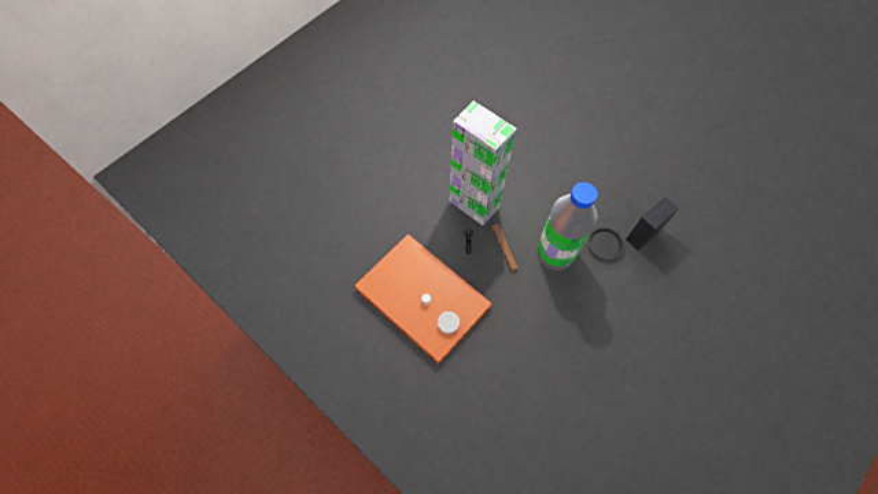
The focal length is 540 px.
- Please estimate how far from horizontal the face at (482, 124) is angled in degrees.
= 0
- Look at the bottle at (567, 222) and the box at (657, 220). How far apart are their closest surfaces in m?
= 0.080
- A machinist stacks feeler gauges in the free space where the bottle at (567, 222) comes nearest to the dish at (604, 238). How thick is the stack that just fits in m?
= 0.019
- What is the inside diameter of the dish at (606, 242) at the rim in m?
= 0.048
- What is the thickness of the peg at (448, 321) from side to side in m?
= 0.030
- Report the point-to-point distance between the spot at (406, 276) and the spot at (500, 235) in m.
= 0.156
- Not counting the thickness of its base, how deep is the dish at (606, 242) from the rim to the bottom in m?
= 0.007
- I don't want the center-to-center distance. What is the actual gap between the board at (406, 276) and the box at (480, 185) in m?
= 0.090
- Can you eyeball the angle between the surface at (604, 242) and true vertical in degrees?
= 90
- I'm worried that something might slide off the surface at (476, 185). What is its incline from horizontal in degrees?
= 90
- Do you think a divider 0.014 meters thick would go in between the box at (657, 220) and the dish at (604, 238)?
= No
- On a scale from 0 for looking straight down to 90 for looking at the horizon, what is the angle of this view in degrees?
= 25
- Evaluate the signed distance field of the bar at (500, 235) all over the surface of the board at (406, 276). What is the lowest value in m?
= 0.063
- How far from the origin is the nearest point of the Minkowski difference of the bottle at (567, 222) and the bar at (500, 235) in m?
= 0.037
